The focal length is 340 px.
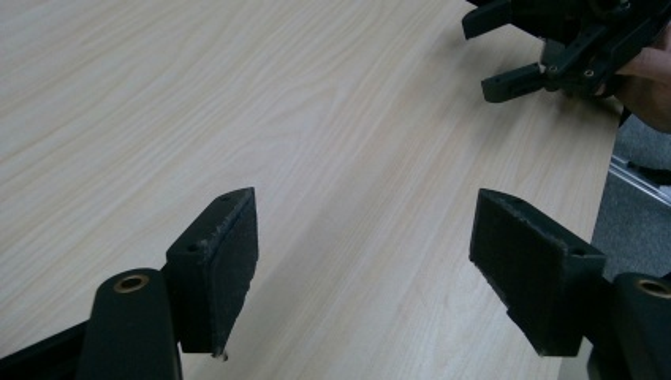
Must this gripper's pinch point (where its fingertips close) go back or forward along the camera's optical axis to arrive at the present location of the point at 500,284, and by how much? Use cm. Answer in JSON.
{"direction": "back", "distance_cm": 2.6}

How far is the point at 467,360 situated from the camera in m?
0.209

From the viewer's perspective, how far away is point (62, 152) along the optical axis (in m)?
0.230

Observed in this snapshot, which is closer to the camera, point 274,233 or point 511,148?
point 274,233

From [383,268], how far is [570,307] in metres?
0.162

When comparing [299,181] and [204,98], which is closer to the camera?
[299,181]

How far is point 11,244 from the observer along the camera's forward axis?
200mm

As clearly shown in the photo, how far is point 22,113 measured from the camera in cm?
24.0

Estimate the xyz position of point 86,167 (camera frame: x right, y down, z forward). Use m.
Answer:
(-0.167, -0.016, 0.228)

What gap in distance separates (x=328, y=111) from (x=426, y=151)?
0.284 ft

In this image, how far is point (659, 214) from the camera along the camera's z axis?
3.741 feet

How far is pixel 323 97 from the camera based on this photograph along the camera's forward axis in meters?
0.290

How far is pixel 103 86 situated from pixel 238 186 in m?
0.135

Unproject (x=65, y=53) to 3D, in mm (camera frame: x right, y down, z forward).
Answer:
(-213, -108, 269)

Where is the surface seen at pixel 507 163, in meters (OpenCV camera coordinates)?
(0.143, -0.022, 0.285)

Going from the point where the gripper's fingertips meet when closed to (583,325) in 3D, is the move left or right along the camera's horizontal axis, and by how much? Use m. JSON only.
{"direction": "right", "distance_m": 0.041}

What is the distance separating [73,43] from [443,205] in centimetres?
32.0

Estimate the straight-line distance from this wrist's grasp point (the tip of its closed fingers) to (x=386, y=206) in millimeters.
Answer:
140

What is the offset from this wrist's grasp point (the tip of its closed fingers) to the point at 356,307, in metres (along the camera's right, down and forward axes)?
(0.004, 0.066, 0.101)

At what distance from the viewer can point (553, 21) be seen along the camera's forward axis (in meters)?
0.287

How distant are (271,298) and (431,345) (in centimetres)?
10.2

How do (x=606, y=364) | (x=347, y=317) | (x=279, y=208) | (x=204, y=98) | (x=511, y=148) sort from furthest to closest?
(x=511, y=148), (x=204, y=98), (x=279, y=208), (x=347, y=317), (x=606, y=364)

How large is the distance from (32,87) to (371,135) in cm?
25.4

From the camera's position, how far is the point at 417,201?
25.6 centimetres

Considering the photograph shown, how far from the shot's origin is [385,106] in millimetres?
295

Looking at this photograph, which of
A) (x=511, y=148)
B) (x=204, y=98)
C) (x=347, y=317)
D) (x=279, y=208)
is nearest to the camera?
(x=347, y=317)

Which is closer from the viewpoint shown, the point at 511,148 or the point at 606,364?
the point at 606,364
